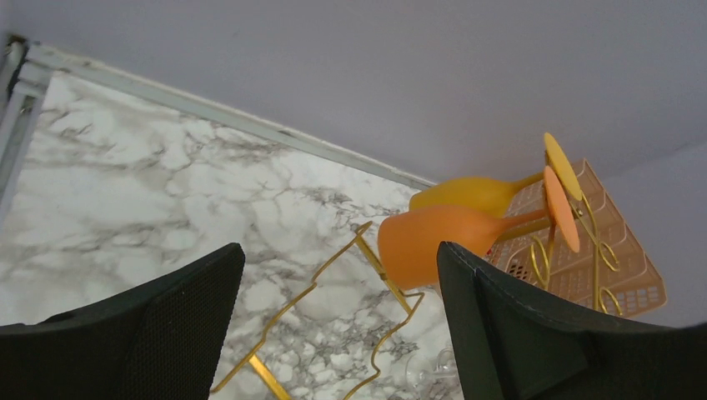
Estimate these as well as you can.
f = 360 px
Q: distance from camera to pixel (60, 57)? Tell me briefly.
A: Roughly 429 mm.
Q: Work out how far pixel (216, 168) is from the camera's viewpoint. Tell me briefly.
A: About 499 mm.
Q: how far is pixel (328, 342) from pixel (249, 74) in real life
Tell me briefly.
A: 393 mm or so.
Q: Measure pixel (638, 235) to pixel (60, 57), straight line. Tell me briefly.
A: About 1187 mm.
